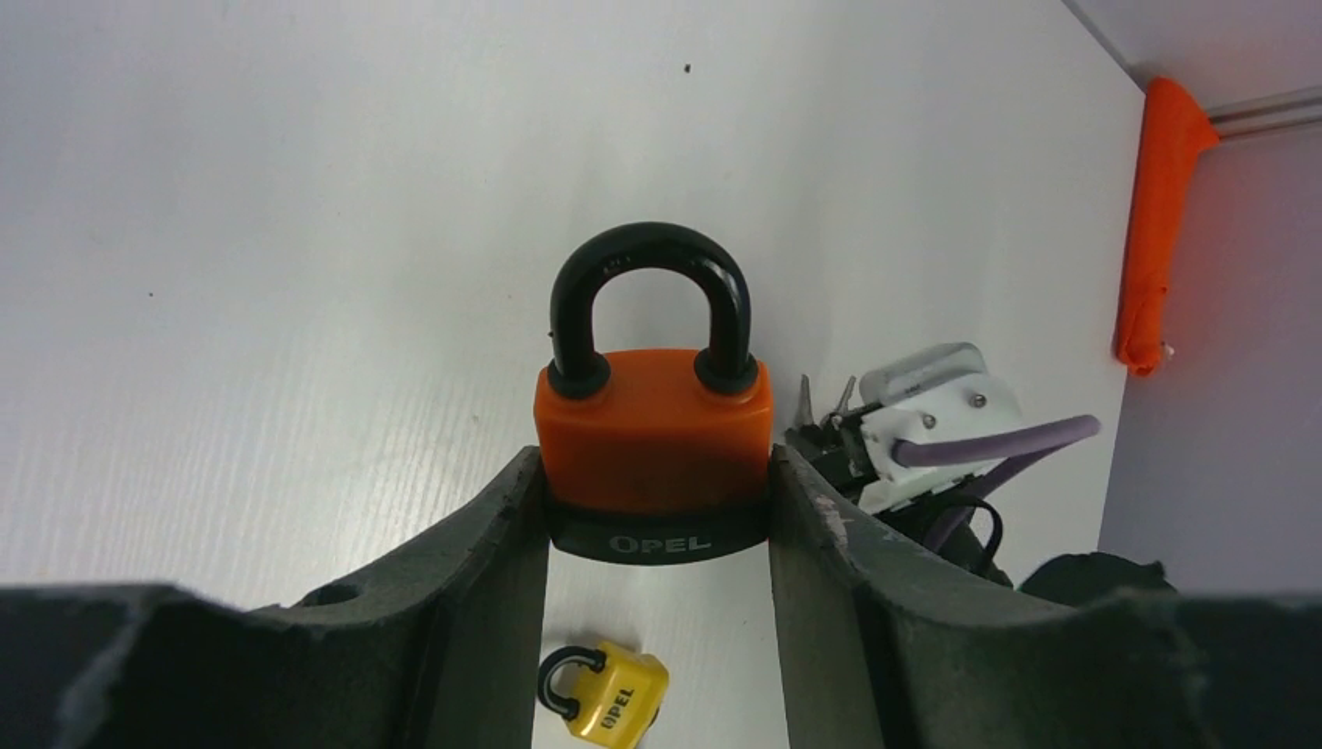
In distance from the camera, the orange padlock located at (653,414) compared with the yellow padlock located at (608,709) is closer.
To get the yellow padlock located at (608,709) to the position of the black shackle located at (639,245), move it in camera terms 0.026 meters to the right, 0.183 meters up and 0.223 meters back.
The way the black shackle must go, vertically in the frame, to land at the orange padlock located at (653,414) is down.
